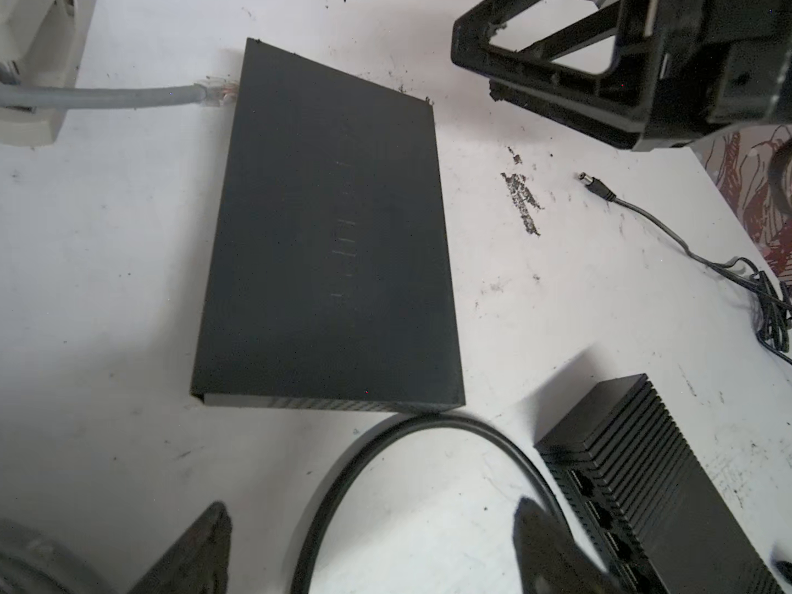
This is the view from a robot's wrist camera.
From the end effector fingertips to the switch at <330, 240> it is 99mm.
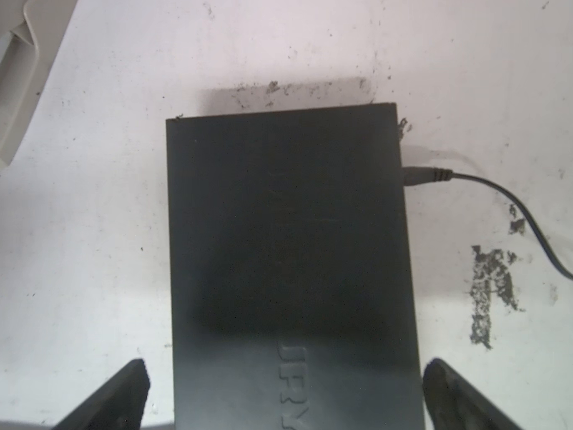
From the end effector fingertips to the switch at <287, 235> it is 49mm.
